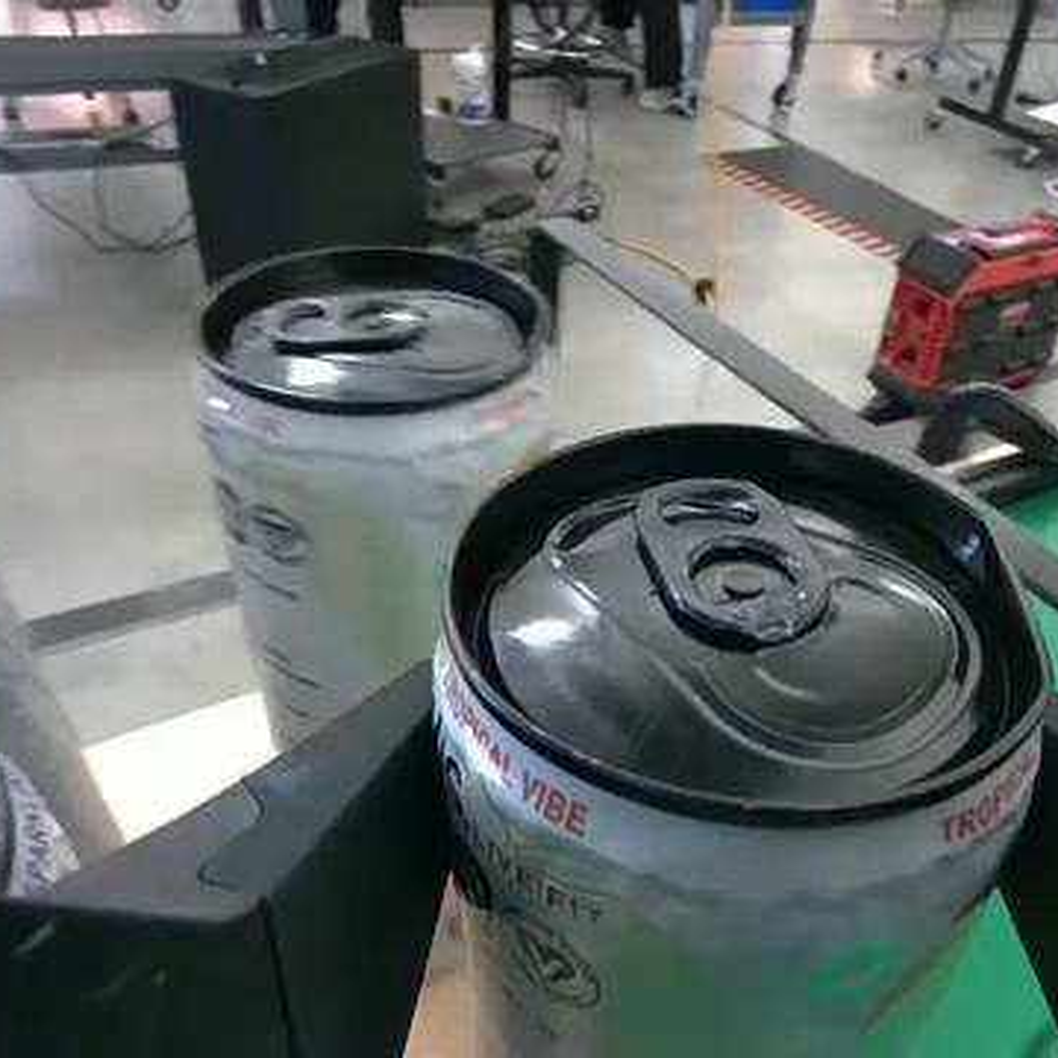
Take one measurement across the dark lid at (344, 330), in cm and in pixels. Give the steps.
Actual span ≈ 5.1 cm
Edge pixels: (204, 330), (545, 330)
Span in pixels = 545 - 204 = 341 px
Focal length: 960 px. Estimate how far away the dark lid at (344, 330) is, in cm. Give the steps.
Distance from the camera = focal length · actual span / span in pixels = 960 · 5.1 / 341 = 14.4 cm
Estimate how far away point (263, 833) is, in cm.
6.6
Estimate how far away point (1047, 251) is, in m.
2.229
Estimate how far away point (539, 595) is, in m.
0.088
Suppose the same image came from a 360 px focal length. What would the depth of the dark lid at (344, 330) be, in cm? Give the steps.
Distance from the camera = focal length · actual span / span in pixels = 360 · 5.1 / 341 = 5.4 cm
